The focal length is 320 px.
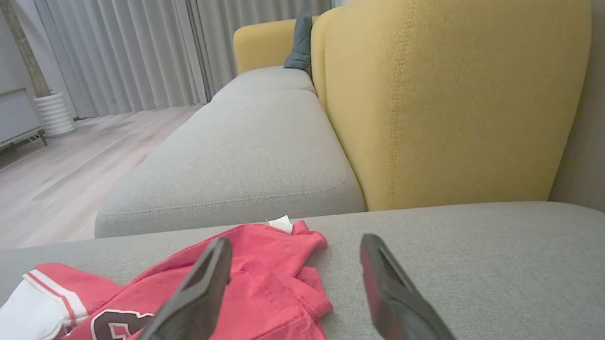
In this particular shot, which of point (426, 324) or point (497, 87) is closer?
point (426, 324)

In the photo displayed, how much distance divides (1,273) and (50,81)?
12.808 ft

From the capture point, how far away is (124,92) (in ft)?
12.030

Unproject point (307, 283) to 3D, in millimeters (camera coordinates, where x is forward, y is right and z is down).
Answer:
(285, 4, 105)

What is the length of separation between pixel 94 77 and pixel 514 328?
14.203 feet

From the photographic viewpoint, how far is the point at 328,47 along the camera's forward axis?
132.7 cm

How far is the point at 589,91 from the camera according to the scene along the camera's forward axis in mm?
514

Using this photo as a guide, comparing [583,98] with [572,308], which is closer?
[572,308]

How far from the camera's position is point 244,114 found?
3.725ft

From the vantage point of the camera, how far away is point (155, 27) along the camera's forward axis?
3.452m

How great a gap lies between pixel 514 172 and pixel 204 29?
356.6cm

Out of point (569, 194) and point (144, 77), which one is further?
point (144, 77)

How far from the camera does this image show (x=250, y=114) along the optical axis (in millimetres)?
1127

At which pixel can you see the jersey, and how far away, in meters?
(259,324), 0.231 meters

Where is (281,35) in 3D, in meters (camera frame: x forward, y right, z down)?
(2.642, -0.170, -1.031)

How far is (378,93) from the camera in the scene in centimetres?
53.9

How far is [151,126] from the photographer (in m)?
2.913

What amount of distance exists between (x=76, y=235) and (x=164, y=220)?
89.1 cm
